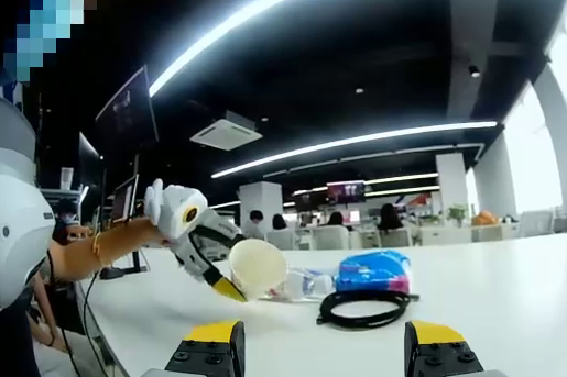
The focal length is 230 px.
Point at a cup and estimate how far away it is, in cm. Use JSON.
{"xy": [258, 263], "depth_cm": 29.8}
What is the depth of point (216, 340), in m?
0.084
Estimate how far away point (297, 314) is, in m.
0.338
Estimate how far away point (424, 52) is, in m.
2.151
